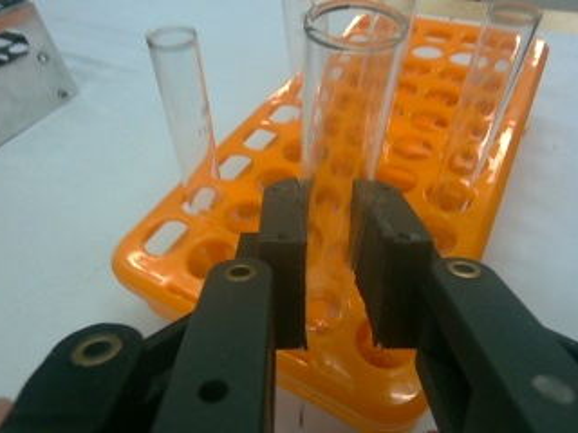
Seen from the camera, of point (268,289) and point (73,284) the further one is point (73,284).
Looking through the camera, point (318,123) is about 2.7 inches away.
Point (53,22) is farther from the camera than point (13,343) by 10.2 inches.
Going straight from point (188,197) to point (53,22) covers 16.4 inches.
